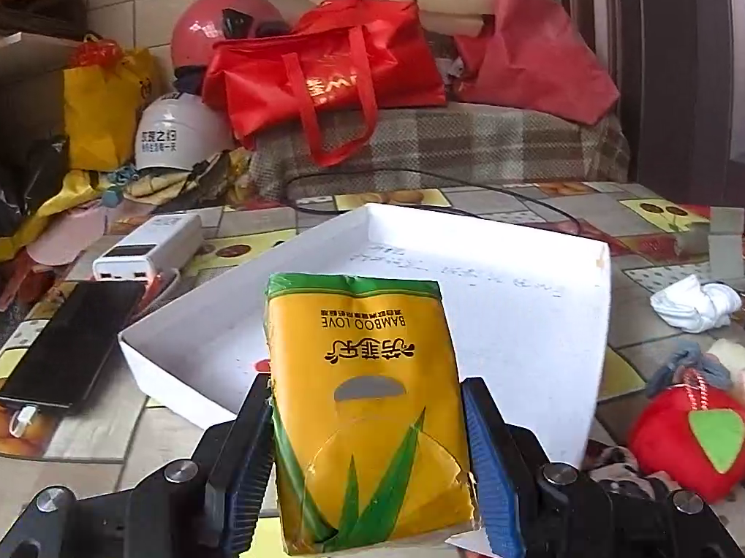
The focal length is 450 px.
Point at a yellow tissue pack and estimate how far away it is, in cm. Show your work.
Position in the image: (367, 403)
Opposite edges: (272, 418), (460, 391)
Apparent size = sqrt((460 - 272)^2 + (418 - 391)^2) = 190 px
Real size: about 4.5 cm
Depth = focal length * real size / apparent size = 450 * 4.5 / 190 = 10.7 cm
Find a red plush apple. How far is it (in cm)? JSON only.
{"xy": [692, 440], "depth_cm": 15.2}
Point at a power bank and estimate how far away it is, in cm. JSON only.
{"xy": [148, 250], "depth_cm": 39.1}
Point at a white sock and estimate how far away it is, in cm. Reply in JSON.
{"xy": [696, 301], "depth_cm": 28.5}
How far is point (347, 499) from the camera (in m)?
0.09
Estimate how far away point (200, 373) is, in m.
0.27
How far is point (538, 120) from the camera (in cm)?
74.5
